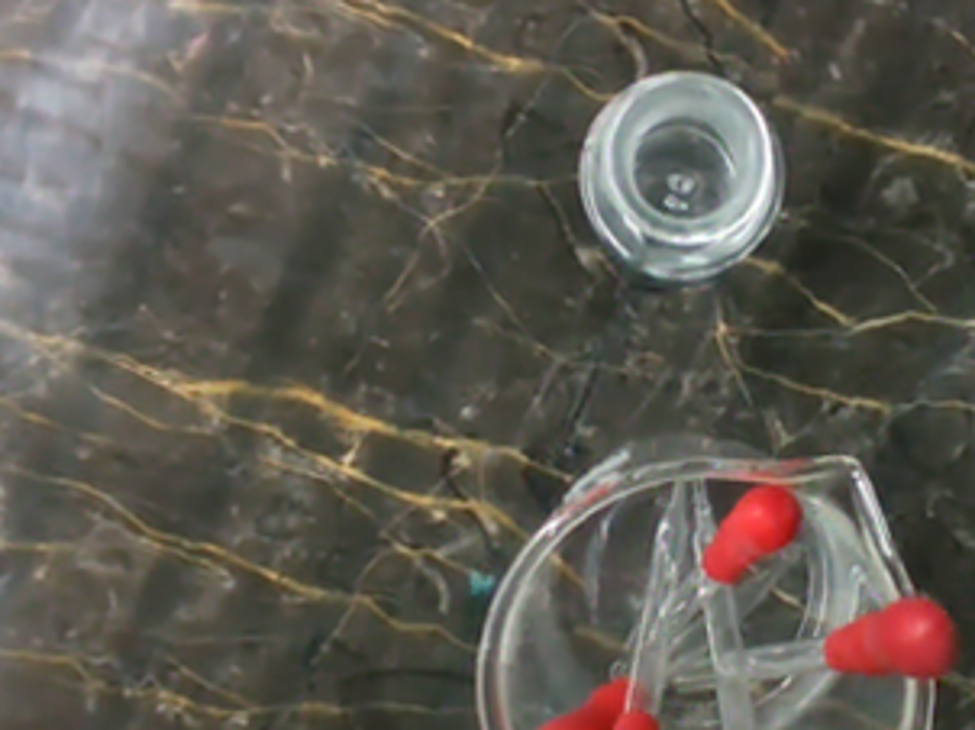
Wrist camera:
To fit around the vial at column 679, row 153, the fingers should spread 0.043m.
